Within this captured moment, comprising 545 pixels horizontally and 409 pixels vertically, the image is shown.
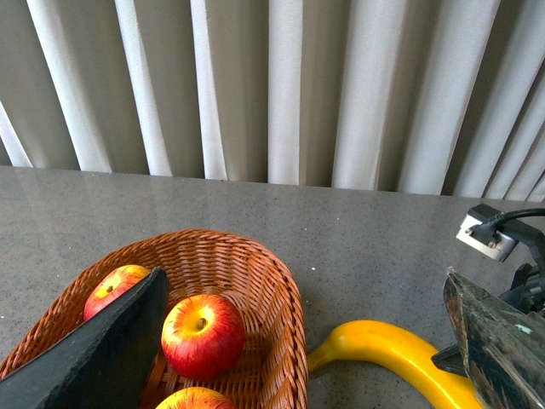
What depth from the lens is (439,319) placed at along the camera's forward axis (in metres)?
0.40

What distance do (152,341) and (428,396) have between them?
0.31 metres

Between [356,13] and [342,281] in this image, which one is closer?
[342,281]

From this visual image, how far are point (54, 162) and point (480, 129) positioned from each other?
862 mm

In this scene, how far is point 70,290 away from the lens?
338mm

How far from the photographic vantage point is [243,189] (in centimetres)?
66.4

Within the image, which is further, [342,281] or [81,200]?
[81,200]

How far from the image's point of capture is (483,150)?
601 millimetres

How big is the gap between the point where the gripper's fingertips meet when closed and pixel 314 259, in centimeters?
38.8

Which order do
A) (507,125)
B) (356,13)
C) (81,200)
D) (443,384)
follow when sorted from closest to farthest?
1. (443,384)
2. (356,13)
3. (507,125)
4. (81,200)

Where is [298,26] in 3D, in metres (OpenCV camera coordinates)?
(0.040, -0.273, 0.508)

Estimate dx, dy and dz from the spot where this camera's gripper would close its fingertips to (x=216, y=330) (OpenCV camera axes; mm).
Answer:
(-54, 78, 175)

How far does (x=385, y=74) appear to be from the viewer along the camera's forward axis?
53.8 centimetres

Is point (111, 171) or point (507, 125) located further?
point (111, 171)

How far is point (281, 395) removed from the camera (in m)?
0.26

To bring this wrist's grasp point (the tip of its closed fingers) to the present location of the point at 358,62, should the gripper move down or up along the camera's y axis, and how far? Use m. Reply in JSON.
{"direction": "up", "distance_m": 0.255}

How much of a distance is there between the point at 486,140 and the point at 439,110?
109 millimetres

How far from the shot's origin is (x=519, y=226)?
0.25 metres

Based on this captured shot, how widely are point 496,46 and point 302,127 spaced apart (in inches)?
12.81

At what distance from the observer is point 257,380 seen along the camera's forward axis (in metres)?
0.31

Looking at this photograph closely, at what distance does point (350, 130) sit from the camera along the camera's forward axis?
608mm

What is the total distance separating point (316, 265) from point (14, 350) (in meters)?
0.34

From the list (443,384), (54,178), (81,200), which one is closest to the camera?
(443,384)

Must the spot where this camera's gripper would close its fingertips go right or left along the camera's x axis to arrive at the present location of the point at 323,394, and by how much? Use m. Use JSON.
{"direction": "right", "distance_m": 0.039}

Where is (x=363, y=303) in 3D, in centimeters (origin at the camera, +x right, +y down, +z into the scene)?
(11.2, 11.6, 41.4)

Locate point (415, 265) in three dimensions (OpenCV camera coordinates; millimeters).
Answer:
(202, 80, 475)

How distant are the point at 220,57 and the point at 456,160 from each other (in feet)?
1.54
